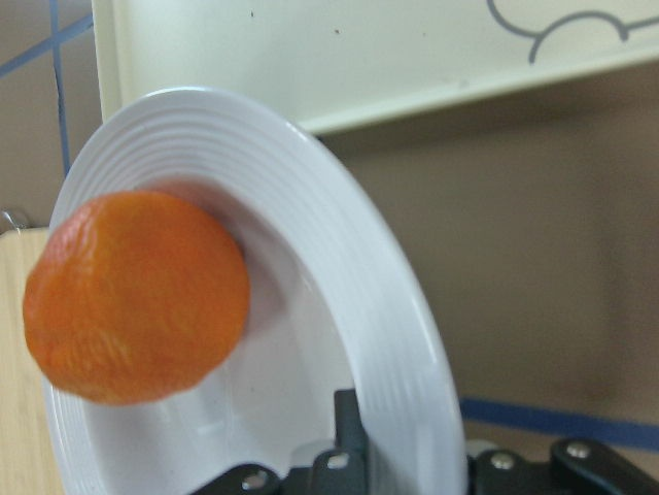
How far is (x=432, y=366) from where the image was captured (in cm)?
11.2

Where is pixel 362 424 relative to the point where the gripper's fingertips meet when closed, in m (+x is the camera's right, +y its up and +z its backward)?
(-0.004, 0.013, 0.034)

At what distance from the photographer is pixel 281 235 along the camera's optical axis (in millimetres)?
140

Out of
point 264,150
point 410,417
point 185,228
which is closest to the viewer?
point 410,417

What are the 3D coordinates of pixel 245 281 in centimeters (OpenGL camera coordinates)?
(-3.3, -1.4, -17.7)

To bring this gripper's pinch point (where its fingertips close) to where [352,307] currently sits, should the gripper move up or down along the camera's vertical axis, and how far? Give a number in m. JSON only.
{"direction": "up", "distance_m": 0.043}

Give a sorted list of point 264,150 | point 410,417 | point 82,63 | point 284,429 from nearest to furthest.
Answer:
point 410,417, point 264,150, point 284,429, point 82,63

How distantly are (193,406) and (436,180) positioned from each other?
0.481 feet

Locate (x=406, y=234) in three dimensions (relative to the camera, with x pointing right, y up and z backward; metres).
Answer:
(0.032, 0.004, -0.214)

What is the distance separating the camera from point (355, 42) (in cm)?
21.9

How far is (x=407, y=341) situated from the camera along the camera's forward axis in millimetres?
116

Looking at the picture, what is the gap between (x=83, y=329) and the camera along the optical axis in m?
0.14

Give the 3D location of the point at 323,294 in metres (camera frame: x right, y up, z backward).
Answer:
(-0.003, -0.014, -0.132)

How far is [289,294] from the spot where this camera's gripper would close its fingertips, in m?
0.05

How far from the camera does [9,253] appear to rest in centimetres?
43.5

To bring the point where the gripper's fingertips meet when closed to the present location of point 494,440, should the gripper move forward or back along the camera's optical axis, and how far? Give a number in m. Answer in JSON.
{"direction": "forward", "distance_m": 0.039}

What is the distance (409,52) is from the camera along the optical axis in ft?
0.67

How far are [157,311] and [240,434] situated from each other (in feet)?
0.25

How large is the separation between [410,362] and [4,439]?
1.735 ft

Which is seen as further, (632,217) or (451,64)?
(451,64)

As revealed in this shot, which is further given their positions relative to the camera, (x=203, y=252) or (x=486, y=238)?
(x=486, y=238)

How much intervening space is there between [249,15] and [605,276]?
213mm

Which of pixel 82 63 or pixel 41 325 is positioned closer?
pixel 41 325

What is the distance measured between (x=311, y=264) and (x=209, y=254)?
48 mm

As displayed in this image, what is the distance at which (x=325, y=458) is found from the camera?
0.366ft

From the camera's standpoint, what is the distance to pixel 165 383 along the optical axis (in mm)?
158

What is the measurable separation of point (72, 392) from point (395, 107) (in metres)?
0.17
